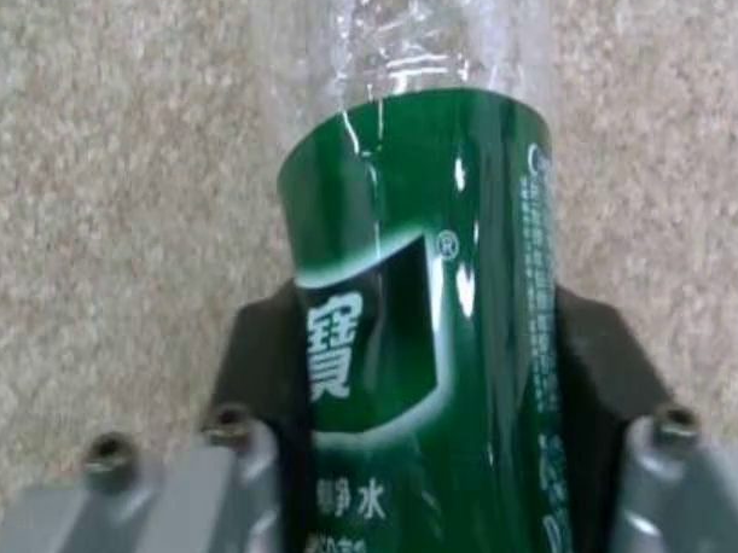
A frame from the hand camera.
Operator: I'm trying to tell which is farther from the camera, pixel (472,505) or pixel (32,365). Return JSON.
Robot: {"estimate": "pixel (32,365)"}
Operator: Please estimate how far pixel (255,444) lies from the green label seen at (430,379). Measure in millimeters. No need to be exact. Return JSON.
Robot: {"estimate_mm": 28}
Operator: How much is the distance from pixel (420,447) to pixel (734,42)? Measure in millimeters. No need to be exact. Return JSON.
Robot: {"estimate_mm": 109}
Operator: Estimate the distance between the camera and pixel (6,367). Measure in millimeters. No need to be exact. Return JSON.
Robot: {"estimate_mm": 135}
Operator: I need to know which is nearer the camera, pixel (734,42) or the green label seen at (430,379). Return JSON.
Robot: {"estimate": "green label seen at (430,379)"}
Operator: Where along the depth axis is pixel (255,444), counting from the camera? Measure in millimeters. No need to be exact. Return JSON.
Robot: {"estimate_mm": 82}
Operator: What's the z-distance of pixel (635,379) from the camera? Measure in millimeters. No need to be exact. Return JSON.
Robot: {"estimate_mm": 90}
